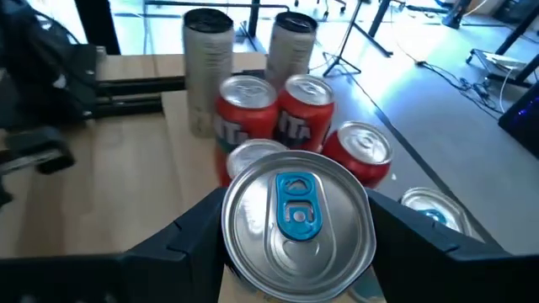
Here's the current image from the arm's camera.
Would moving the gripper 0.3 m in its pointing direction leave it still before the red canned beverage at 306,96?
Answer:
No
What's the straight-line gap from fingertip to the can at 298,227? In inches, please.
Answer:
0.9 in
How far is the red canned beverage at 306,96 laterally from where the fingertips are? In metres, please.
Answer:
Right 0.022 m
